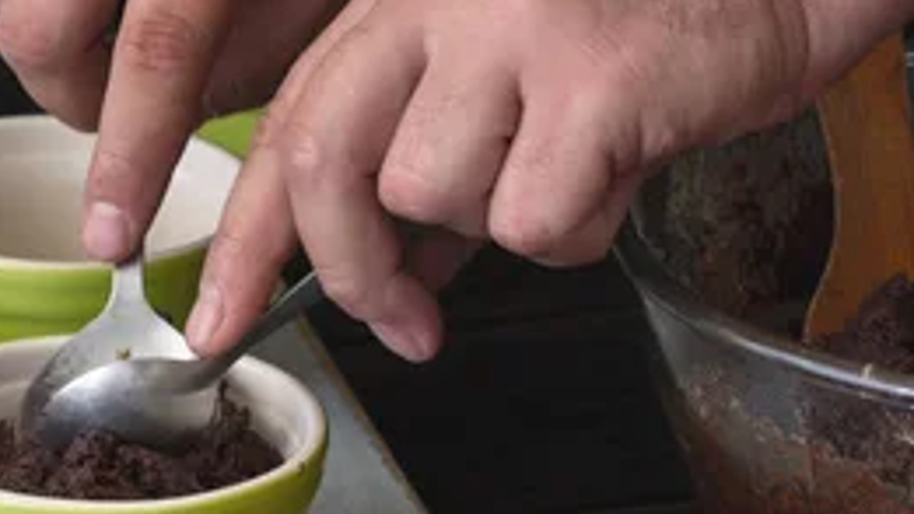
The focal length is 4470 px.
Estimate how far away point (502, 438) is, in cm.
109.7
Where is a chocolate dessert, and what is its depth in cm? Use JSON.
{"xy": [120, 463], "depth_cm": 98.3}
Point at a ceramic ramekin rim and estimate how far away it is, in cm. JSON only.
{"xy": [96, 508], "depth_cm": 95.4}
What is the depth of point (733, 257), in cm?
105.4
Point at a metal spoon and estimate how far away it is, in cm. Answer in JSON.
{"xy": [141, 372], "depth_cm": 100.3}
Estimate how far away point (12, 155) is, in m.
1.170
